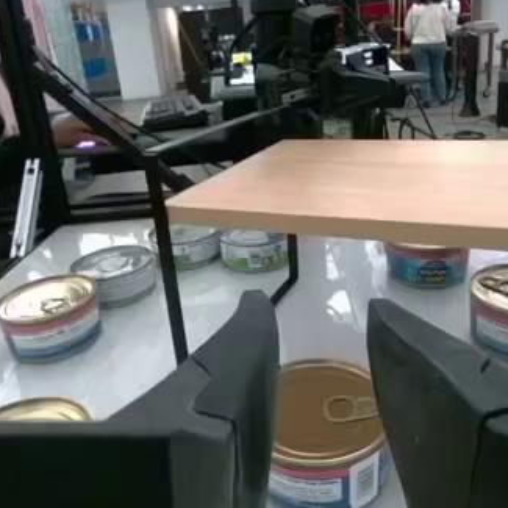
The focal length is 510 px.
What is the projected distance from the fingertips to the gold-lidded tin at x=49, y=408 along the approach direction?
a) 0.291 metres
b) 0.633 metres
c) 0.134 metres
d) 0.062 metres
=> c
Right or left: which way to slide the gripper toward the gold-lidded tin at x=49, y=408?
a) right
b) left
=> b
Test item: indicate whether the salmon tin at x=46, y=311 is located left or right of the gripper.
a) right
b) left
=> b
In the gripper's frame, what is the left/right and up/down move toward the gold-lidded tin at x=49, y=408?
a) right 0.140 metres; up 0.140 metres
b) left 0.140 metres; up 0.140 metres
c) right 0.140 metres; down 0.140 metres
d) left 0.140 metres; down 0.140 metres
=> d
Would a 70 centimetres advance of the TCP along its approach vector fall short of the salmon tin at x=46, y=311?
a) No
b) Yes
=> a
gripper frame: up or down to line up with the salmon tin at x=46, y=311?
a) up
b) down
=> b
